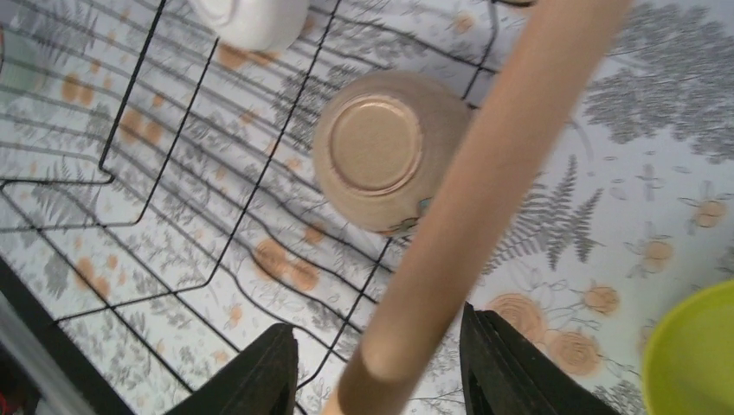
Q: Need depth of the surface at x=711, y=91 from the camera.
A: Roughly 8.7 inches
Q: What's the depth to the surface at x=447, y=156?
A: Roughly 7.9 inches
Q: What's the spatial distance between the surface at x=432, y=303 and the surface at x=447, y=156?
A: Roughly 5.3 inches
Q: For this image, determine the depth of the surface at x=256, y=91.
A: Roughly 14.3 inches
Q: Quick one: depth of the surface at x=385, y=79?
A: Roughly 8.4 inches
